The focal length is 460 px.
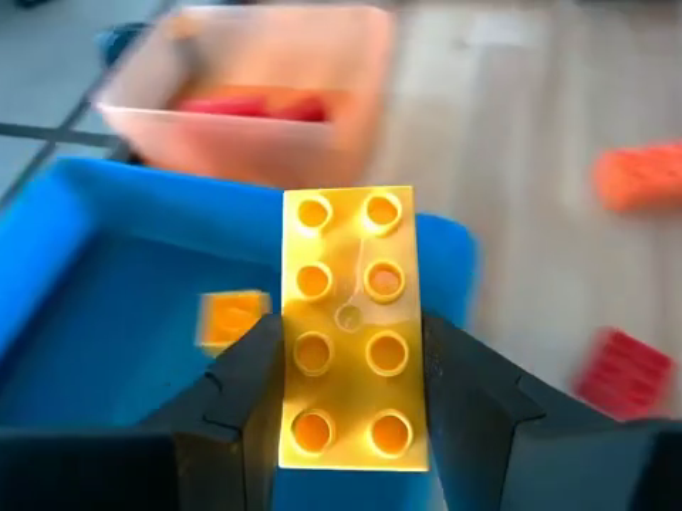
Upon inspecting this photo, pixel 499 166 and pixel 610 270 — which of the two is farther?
pixel 499 166

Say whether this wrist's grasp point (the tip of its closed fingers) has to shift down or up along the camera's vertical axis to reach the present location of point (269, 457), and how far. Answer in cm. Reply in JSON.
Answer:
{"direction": "down", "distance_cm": 1.8}

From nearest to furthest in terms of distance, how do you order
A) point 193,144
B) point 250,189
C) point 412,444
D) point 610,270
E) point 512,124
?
1. point 412,444
2. point 250,189
3. point 610,270
4. point 193,144
5. point 512,124

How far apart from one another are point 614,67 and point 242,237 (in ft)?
1.00

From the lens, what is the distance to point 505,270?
0.893 feet

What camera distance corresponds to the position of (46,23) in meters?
2.30

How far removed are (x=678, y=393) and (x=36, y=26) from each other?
3.00 m

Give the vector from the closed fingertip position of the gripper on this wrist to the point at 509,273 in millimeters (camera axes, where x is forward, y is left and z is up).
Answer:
(161, -93, 10)

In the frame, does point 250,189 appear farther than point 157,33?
No

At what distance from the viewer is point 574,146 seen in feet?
1.05

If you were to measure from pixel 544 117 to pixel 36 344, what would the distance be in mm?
375

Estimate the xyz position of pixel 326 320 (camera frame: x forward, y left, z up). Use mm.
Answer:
(100, 3, -14)

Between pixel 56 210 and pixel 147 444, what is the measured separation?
11.65 inches

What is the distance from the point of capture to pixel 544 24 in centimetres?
39.9

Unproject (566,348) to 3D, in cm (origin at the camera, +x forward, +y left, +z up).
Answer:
(24.3, -11.5, -4.8)

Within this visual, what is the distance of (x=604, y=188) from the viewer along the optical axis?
0.29 m

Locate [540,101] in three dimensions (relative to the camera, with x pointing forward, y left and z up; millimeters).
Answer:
(348, -146, 113)

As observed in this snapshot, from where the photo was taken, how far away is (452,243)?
0.712 feet

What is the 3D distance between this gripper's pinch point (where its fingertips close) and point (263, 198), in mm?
152

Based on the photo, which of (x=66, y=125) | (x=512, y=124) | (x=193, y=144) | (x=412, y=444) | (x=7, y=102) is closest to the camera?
(x=412, y=444)

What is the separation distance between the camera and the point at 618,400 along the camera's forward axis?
0.21m

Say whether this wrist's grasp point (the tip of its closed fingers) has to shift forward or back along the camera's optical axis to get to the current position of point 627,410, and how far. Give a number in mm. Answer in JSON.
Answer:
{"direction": "forward", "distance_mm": 97}

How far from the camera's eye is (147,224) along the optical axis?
0.993ft

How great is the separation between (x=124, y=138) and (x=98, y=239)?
0.09 metres

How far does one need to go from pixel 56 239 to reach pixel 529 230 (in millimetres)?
295

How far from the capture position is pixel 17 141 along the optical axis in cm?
178.2
